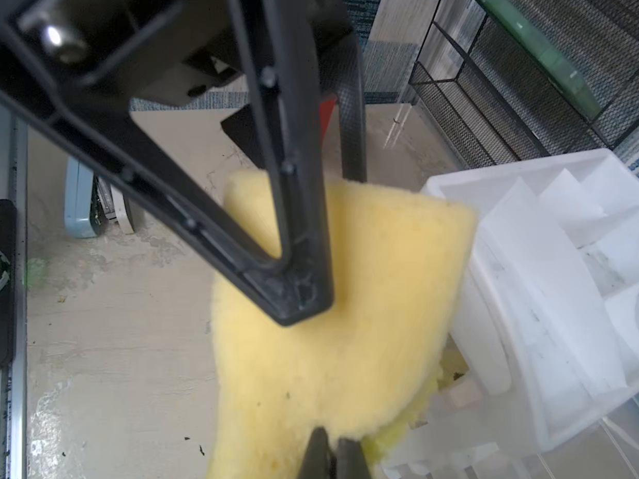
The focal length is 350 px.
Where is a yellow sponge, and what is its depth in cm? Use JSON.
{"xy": [352, 331], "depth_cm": 10.1}
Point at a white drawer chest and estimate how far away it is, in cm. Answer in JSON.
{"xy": [568, 295], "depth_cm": 26.6}
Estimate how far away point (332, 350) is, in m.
0.101
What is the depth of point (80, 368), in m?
0.365
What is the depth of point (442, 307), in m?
0.100
